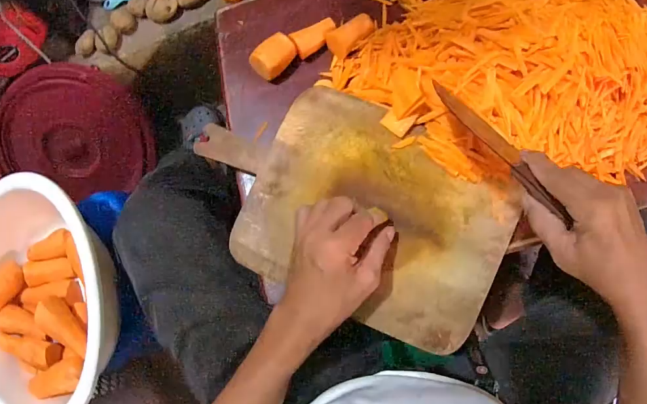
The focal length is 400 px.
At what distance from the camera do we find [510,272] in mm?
469

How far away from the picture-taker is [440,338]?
1.348 feet

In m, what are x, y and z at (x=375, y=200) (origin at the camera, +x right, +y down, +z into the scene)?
(0.058, -0.001, 0.448)

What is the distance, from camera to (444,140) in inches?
17.05

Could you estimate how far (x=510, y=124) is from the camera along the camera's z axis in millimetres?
401

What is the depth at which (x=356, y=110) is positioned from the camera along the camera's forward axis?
0.464m

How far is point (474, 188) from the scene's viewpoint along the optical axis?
1.426 feet

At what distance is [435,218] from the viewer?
1.442ft

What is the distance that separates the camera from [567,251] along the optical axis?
27.8 cm

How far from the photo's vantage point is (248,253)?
17.73 inches
